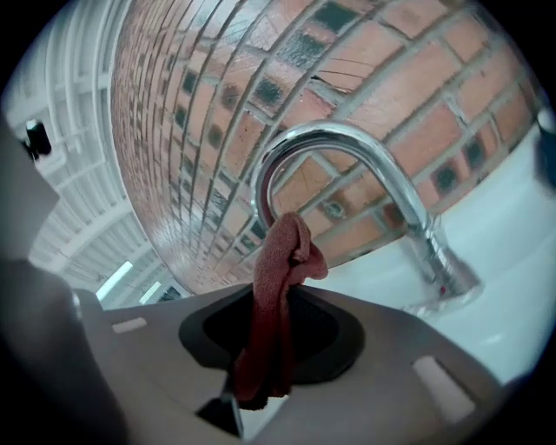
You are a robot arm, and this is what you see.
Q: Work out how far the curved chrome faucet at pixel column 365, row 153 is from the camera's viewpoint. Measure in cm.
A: 8.0 cm.
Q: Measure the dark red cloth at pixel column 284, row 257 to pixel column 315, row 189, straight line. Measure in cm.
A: 13.0 cm.
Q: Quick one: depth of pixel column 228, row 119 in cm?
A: 17.7 cm.
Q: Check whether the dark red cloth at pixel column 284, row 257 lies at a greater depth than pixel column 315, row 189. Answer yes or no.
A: No.
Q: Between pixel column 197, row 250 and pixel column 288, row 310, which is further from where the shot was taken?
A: Pixel column 197, row 250.
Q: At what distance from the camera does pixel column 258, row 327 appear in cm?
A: 7.9 cm.
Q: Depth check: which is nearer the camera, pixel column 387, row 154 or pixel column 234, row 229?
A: Pixel column 387, row 154.
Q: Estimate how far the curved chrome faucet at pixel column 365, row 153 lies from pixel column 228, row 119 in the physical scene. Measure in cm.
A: 20.8 cm.
